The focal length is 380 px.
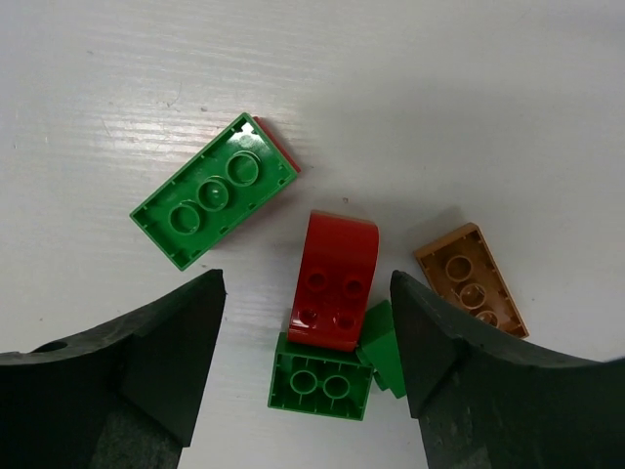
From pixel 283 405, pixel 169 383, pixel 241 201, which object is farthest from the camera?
pixel 283 405

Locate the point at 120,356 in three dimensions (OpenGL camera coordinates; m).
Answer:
(-0.041, -0.025, -0.077)

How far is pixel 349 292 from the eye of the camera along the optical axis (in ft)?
0.546

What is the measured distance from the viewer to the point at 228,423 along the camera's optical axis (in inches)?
8.36

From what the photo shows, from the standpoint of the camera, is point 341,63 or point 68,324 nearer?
point 341,63

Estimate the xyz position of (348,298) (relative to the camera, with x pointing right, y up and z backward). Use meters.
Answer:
(0.012, -0.029, -0.167)

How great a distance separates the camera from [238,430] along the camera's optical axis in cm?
21.3

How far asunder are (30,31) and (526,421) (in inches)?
8.94

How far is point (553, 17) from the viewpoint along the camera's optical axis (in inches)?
6.55

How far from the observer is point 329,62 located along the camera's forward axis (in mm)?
171

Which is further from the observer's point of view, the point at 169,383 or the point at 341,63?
the point at 341,63

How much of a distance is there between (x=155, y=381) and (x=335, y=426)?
14.7 cm

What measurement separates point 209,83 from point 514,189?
15.1 centimetres

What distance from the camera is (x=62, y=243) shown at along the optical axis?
190 millimetres

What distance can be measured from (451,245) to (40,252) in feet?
0.667

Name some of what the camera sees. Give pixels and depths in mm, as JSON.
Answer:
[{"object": "flat green brick", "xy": [213, 203], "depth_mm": 159}, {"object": "green block", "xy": [322, 384], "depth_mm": 184}, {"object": "red brick", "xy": [335, 283], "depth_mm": 166}, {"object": "orange-brown brick", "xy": [471, 278], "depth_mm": 185}]

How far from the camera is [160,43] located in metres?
0.169

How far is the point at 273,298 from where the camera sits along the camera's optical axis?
0.642 feet
